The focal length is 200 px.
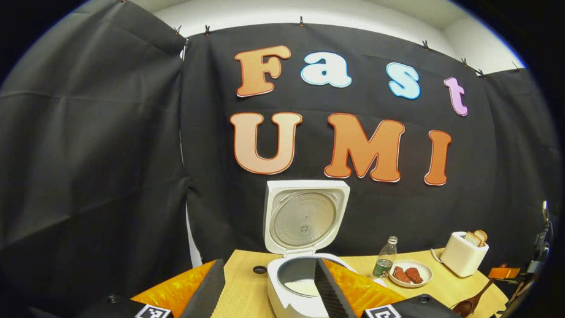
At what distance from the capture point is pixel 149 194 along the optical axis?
64.4cm

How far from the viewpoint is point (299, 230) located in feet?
1.610

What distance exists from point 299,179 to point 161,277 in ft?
2.647

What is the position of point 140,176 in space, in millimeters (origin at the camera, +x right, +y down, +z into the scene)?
(-540, 59, 606)

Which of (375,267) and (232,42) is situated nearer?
(375,267)

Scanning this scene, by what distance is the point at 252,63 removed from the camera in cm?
85.7

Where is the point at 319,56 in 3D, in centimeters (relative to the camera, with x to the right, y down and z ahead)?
(18.9, -57.3, 82.5)

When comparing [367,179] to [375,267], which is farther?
[367,179]

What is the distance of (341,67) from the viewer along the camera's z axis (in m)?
0.813

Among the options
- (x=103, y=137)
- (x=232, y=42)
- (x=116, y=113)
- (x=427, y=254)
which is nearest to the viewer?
(x=103, y=137)

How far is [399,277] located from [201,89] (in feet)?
4.237

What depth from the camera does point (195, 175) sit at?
90.7 cm

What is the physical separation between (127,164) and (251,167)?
1.701 feet

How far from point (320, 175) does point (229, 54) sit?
32.55 inches

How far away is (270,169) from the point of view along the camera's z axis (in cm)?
84.1

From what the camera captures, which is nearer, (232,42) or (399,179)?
(399,179)

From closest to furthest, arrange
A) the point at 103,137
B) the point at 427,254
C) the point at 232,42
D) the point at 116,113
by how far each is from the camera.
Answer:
the point at 103,137 → the point at 116,113 → the point at 427,254 → the point at 232,42

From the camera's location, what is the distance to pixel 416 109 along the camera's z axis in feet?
2.531

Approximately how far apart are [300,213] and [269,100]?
23.45 inches

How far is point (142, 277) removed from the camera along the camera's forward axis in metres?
0.480

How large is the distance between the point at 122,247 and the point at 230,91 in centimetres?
87.7

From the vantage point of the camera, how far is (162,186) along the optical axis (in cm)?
73.4

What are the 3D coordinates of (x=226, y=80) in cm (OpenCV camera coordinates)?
(-26.6, -44.8, 86.7)
